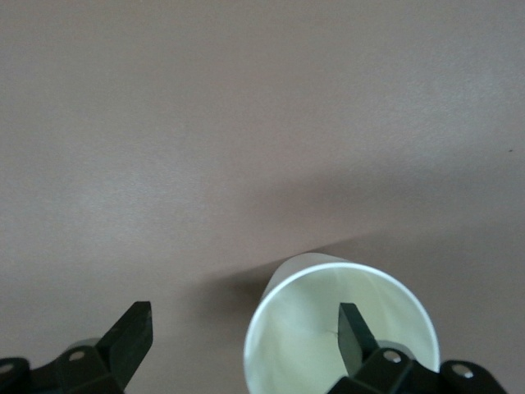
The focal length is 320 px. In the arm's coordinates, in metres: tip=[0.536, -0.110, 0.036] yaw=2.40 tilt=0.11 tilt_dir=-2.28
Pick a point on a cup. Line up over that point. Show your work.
Cup: at (311, 336)
Where the gripper would land: (245, 320)
Gap right in the image ≈ 0.039 m
Gap up in the image ≈ -0.024 m
Image right, in the arm's axes = (cos(yaw), sin(yaw)) = (cos(2.40), sin(2.40)) = (-0.737, 0.675)
Image up, in the arm's axes = (-sin(yaw), cos(yaw)) = (-0.675, -0.737)
Move = gap right × image right + gap up × image up = 0.039 × (-0.737, 0.675) + (-0.024) × (-0.675, -0.737) = (-0.013, 0.044) m
Target = tip + move = (0.536, -0.110) + (-0.013, 0.044) = (0.523, -0.066) m
Distance to move = √((-0.013)² + 0.044²) = 0.046 m
Already lined up (within 0.02 m)? 0.046 ≥ 0.02, so no
